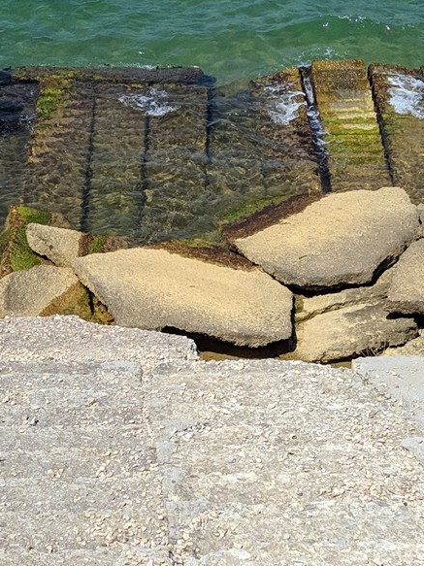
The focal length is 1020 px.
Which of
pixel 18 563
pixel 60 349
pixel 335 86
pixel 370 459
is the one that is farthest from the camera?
pixel 335 86

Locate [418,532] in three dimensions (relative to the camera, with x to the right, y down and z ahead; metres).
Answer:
(1.19, 1.44, 5.90)

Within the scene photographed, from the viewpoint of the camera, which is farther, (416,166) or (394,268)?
(416,166)

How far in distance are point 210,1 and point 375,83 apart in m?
4.45

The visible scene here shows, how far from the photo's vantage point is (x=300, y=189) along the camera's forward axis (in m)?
11.8

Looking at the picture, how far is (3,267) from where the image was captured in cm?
987

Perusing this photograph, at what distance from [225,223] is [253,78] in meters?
4.21

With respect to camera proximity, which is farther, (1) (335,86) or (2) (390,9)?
(2) (390,9)

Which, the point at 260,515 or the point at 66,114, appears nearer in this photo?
the point at 260,515

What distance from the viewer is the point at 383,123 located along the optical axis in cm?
1287

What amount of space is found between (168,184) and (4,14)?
659 cm

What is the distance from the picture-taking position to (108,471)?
6.30 m

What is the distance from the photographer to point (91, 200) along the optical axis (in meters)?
11.6

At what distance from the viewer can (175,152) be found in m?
12.4

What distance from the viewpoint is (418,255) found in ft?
30.8

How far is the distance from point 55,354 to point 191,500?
228 centimetres

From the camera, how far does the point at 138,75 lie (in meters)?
13.9

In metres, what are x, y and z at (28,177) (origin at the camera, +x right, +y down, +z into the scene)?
(-2.15, -1.24, 11.91)

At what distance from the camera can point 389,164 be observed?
39.6 feet

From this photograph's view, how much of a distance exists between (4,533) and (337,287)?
4452 millimetres

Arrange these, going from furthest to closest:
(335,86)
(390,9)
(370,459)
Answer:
1. (390,9)
2. (335,86)
3. (370,459)

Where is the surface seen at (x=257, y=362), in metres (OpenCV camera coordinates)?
(0.35, 0.61, 7.82)

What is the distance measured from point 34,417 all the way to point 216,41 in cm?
998
